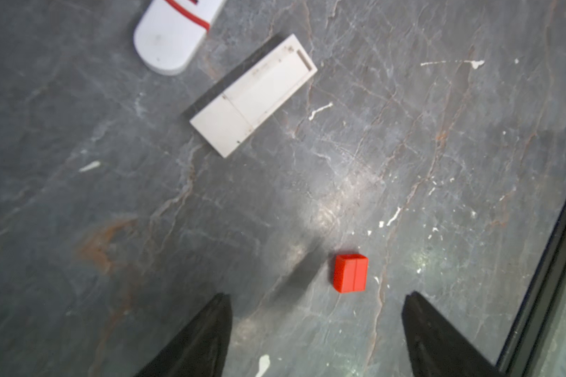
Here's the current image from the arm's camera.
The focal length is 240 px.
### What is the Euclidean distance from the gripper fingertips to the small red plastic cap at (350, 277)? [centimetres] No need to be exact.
3 centimetres

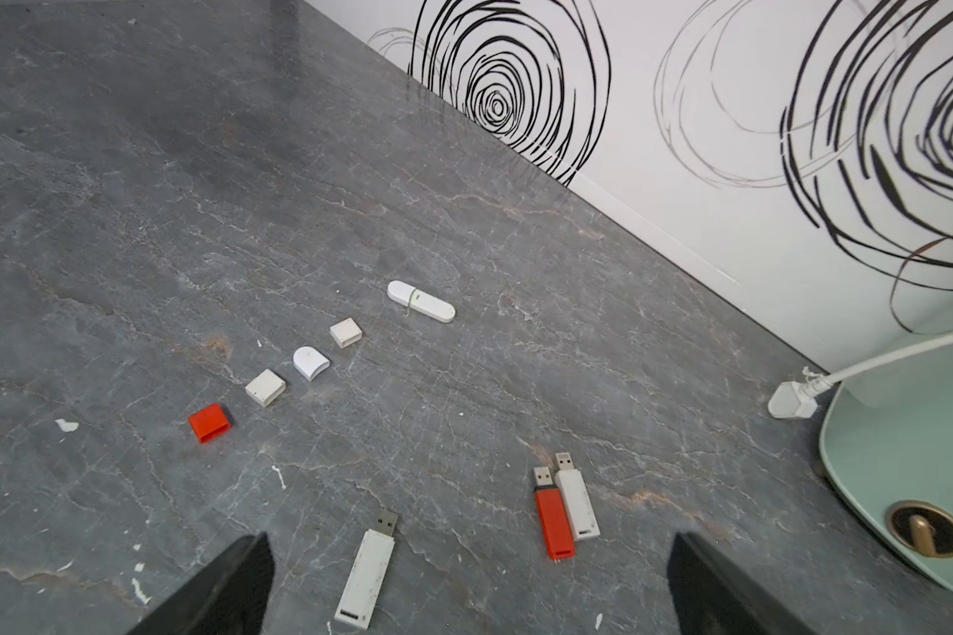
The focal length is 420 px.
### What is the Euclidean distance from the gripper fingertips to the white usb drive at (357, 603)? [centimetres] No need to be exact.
16 centimetres

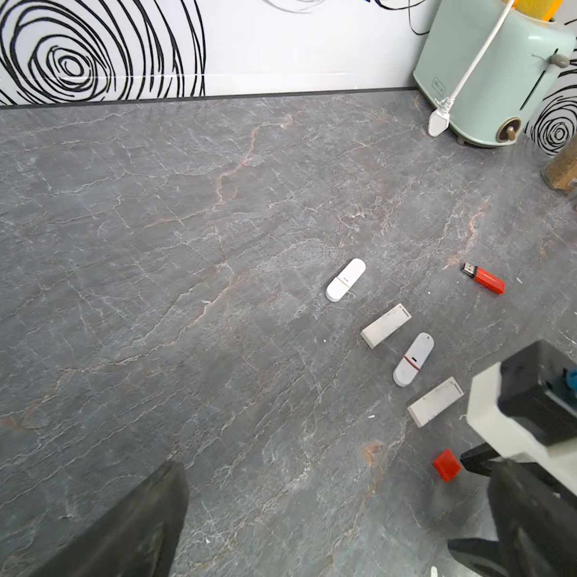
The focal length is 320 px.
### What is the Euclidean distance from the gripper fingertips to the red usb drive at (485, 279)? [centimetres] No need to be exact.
34 centimetres

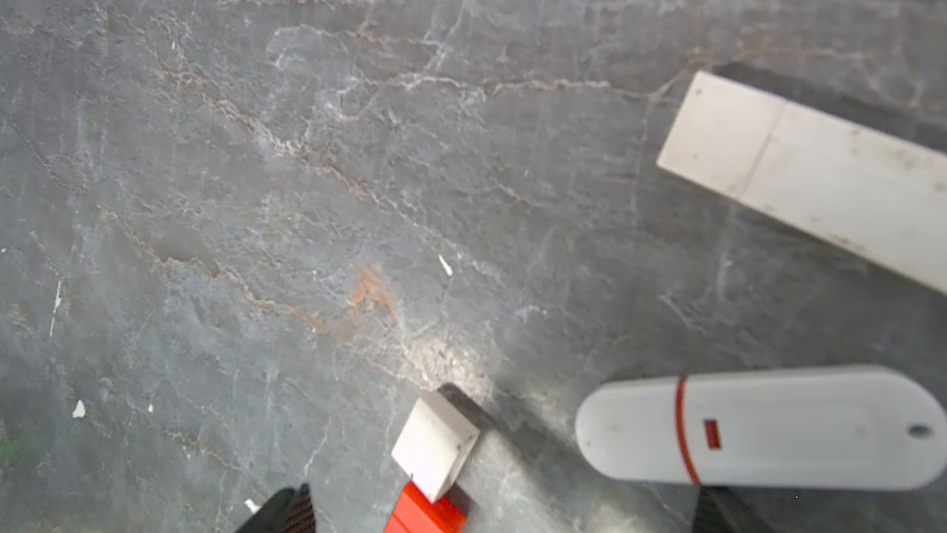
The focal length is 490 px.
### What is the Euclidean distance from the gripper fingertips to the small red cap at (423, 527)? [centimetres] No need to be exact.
4 centimetres

